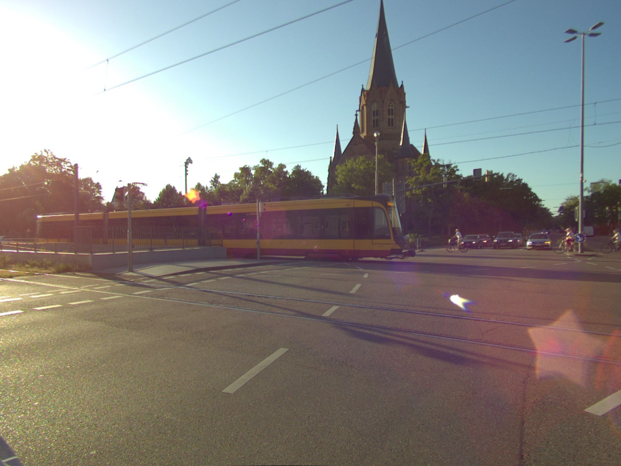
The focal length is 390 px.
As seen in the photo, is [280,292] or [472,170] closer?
[280,292]

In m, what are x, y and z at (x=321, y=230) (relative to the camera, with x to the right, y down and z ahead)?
(0.62, -0.12, 23.11)

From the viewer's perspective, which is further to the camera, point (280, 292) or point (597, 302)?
point (280, 292)

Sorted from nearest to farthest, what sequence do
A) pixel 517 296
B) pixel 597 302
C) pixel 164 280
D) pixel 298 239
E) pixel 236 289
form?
pixel 597 302, pixel 517 296, pixel 236 289, pixel 164 280, pixel 298 239

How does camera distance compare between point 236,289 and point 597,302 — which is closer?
point 597,302

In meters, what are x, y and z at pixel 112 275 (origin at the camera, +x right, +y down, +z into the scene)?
(-7.29, 1.52, 13.86)

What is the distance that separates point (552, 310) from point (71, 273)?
16.0m

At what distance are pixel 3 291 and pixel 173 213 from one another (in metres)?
16.2

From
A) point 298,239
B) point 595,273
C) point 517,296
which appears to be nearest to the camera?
point 517,296

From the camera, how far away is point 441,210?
63051mm

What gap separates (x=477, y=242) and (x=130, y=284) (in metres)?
36.5

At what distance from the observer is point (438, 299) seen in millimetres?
8319

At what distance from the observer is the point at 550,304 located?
7.63m

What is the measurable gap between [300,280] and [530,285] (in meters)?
6.10

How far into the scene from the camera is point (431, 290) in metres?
9.62

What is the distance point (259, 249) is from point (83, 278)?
370 inches

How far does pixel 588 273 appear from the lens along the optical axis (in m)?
14.3

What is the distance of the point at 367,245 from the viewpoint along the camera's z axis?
762 inches

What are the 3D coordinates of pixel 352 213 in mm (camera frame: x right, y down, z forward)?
(2128, -974, 19751)

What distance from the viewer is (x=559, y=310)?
7117 millimetres

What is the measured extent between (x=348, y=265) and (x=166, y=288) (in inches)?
373

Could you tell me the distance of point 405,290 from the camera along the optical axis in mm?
9602

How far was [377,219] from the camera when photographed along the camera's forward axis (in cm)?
2154
